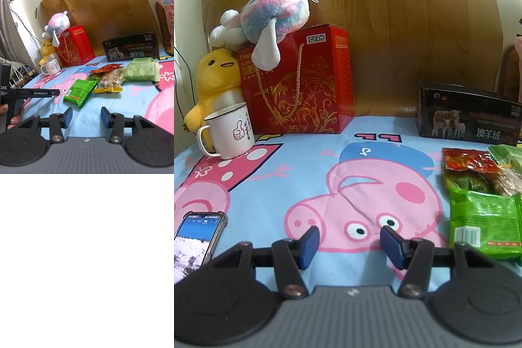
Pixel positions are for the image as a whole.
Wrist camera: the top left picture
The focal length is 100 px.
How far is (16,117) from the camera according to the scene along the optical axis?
0.186 metres

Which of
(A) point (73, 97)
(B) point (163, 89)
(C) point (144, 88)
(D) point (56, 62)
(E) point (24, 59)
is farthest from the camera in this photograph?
(E) point (24, 59)

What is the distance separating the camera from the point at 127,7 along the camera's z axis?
11.51 inches

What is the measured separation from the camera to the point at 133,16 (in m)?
0.309

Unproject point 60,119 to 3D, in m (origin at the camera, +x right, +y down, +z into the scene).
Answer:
(-0.027, 0.033, 0.096)

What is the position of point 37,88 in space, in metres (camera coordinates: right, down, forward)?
(-0.106, 0.004, 0.197)

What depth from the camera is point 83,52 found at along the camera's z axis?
0.469 m

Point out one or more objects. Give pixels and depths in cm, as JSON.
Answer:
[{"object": "bright green pack", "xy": [80, 90], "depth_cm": 20.9}, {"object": "red pack", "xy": [107, 68], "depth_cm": 26.6}, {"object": "pale green leaf-print bag", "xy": [141, 70], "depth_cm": 18.2}]

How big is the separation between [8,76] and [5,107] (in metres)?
0.064

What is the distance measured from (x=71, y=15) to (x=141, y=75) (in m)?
0.534

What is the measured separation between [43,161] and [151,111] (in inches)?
5.54

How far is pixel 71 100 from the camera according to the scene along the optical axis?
20.7cm

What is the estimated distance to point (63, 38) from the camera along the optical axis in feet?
1.514

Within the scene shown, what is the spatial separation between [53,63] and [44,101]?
0.305m

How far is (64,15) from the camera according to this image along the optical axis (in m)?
0.442

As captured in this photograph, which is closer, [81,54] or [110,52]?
[110,52]

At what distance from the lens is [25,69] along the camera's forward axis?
770 mm

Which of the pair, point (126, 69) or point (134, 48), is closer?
point (126, 69)
